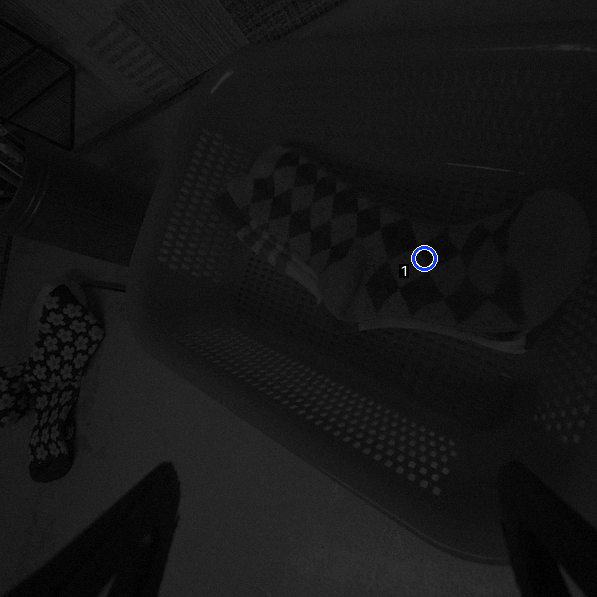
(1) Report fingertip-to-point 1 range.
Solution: I estimate 18.2 cm.
